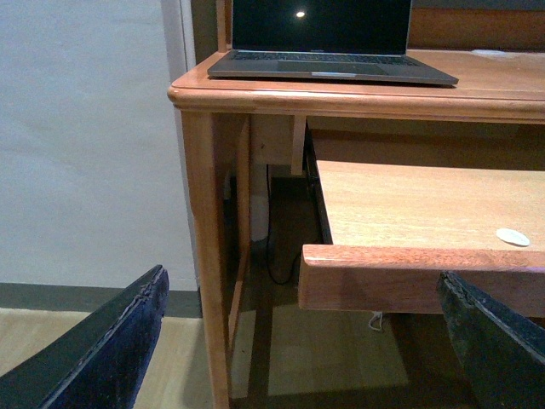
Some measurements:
**What's the range from the camera to point (395, 89)?**
38.2 centimetres

**From the camera, how far is the desk leg at (205, 256)?**
50.4 centimetres

**Please tell me the depth of point (331, 141) as seen from the camera.**
45.0 centimetres

**Estimate the camera's range to point (374, 187).**
34.7 centimetres

**How far is the desk leg at (205, 256) from point (374, 187)?**
27.2 centimetres

**farther from camera: point (345, 219) than point (362, 68)?**
Nope

